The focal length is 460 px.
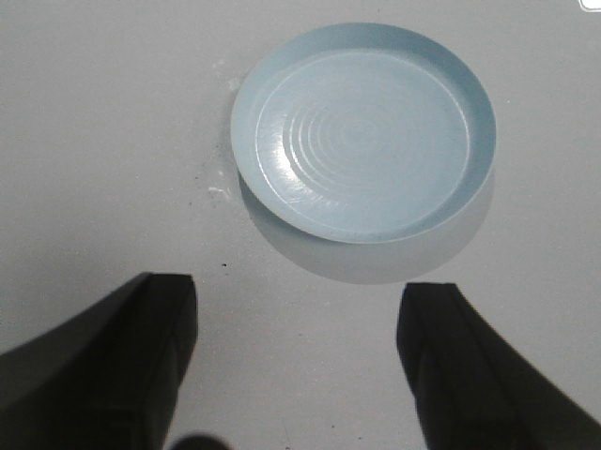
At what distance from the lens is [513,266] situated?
298 millimetres

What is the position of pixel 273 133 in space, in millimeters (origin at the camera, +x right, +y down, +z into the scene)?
(-21, -54, 351)

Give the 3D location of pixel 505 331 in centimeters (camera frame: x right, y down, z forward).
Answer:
(12.4, 7.8, 28.2)

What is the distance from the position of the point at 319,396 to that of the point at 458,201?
15.1 cm

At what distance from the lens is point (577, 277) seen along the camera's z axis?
0.29m

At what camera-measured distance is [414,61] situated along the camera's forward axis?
1.219 feet

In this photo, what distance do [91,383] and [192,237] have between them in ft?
0.81

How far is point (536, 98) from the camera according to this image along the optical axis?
350mm

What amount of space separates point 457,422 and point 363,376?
214 millimetres

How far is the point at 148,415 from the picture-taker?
3.03 inches

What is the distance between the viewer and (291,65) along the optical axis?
37.9cm

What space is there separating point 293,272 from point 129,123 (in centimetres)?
17.8

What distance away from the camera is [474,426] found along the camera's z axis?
0.07 m

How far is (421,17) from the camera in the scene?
39.3cm

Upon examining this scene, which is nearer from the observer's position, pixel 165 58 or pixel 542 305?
pixel 542 305

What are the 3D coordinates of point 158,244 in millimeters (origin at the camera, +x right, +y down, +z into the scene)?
(-99, 28, 318)

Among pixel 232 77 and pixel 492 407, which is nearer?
pixel 492 407

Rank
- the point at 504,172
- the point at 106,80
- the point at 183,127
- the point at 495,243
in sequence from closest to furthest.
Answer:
the point at 495,243, the point at 504,172, the point at 183,127, the point at 106,80

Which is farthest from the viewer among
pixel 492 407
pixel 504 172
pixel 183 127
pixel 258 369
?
pixel 183 127

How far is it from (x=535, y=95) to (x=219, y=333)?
11.35 inches

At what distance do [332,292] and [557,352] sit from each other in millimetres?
137

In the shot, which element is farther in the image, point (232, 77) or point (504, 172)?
point (232, 77)

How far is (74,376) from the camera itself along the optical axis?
7.3cm
